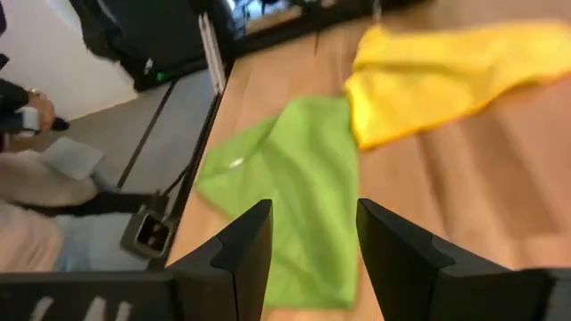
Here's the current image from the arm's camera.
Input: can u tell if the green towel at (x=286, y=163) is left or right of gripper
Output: left
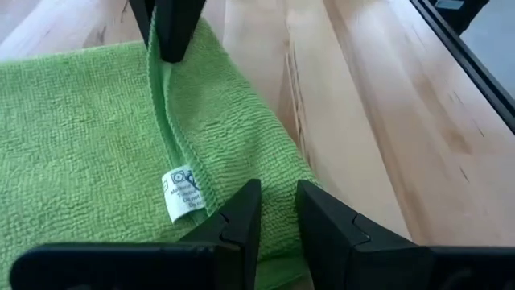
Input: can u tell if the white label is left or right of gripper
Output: left
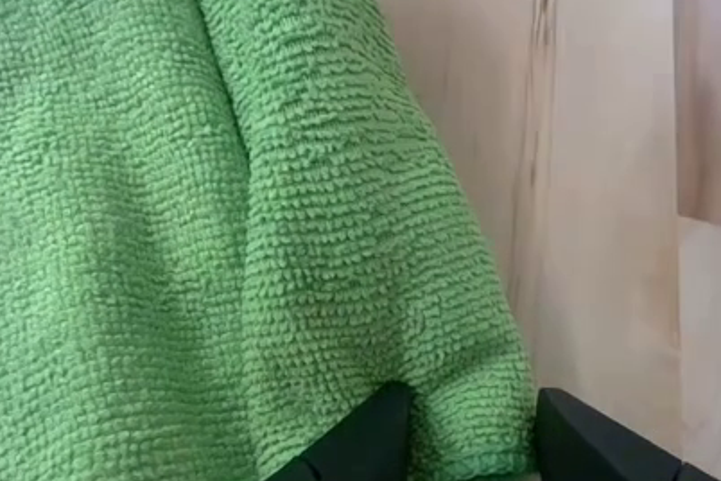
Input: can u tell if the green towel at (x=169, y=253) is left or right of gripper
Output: left
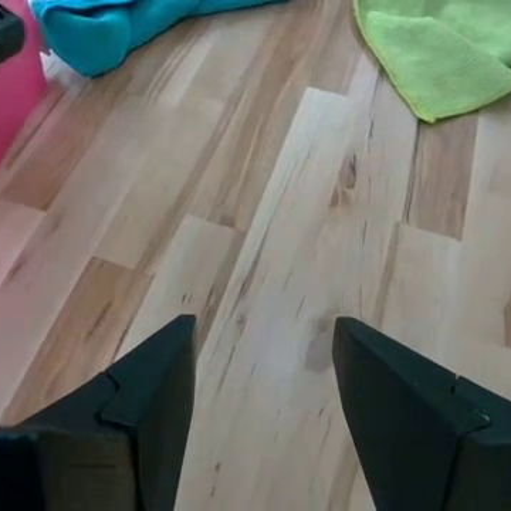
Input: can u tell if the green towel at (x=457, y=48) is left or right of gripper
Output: right
